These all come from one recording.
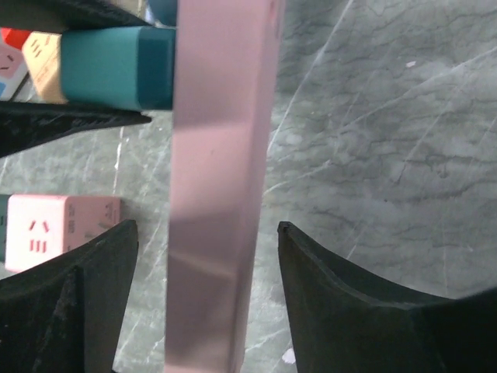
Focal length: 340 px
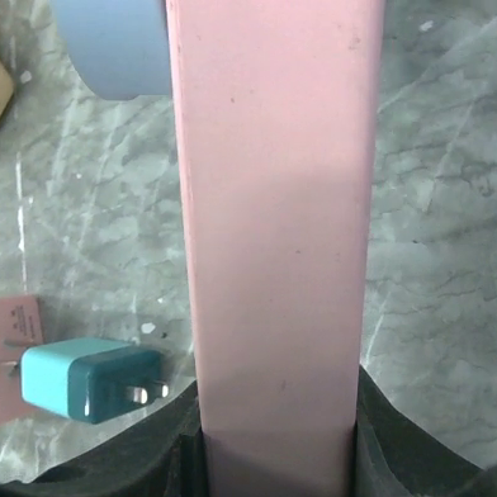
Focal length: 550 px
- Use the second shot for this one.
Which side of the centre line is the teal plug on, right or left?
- left
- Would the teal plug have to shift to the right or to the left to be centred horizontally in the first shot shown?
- right
